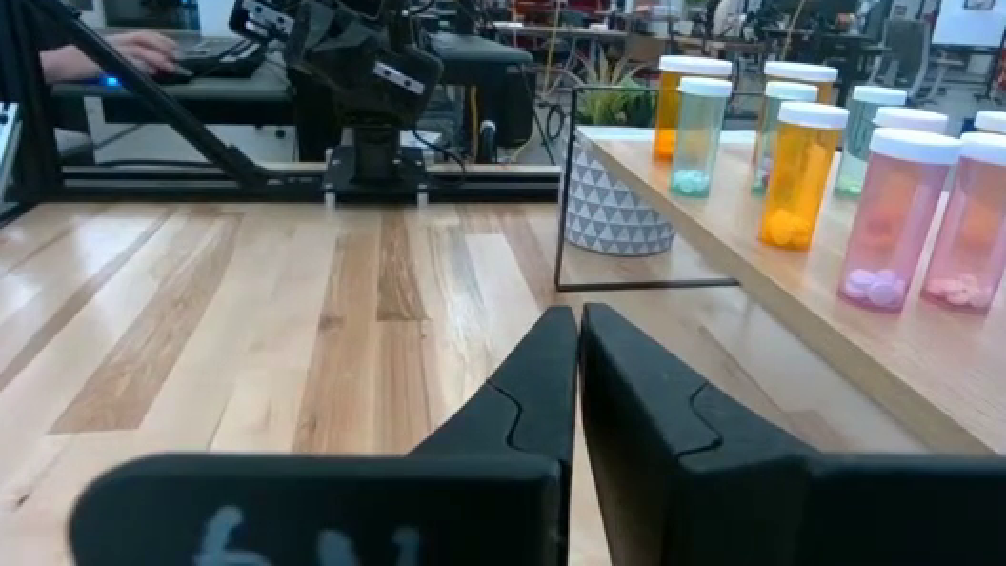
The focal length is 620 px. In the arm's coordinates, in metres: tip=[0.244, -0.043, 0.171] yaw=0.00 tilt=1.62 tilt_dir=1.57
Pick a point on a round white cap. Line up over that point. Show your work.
Round white cap: at (911, 145)
Where the gripper would land: below the image
Error right in the image ≈ 0.115 m
Error up in the image ≈ 0.100 m
Image right, in the arm's axes = (cos(yaw), sin(yaw)) = (cos(0.00), sin(0.00)) = (1.000, 0.000)
Image up, in the arm's axes = (-sin(yaw), cos(yaw)) = (0.000, 1.000)
Move = error right × image right + error up × image up = 0.115 × (1.000, 0.000) + 0.100 × (0.000, 1.000) = (0.115, 0.100) m
Target = tip + move = (0.244, -0.043) + (0.115, 0.100) = (0.359, 0.057) m
Length of the move = √(0.115² + 0.100²) = 0.152 m
Lined up before the move (within 0.02 m)? 0.152 ≥ 0.02, so no
